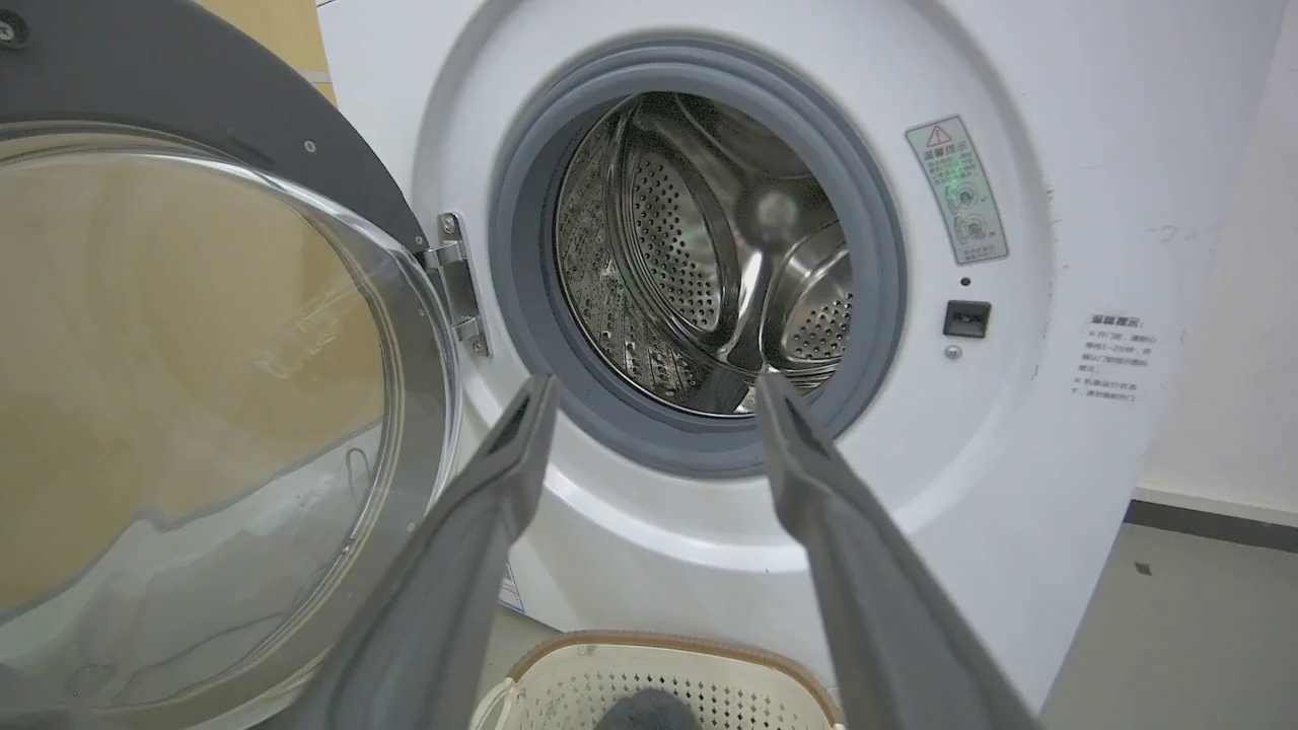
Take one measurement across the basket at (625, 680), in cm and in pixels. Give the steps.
True span ≈ 27.7 cm
Edges: (503, 680), (815, 680)
Span in pixels = 815 − 503 = 312 px
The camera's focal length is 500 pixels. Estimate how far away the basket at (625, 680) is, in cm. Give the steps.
Depth = focal length × true span ÷ span in pixels = 500 × 27.7 ÷ 312 = 44.4 cm
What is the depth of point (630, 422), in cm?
47.7
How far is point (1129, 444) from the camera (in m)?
0.258
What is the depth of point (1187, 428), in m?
0.634
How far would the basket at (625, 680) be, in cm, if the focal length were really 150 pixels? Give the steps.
Depth = focal length × true span ÷ span in pixels = 150 × 27.7 ÷ 312 = 13.3 cm
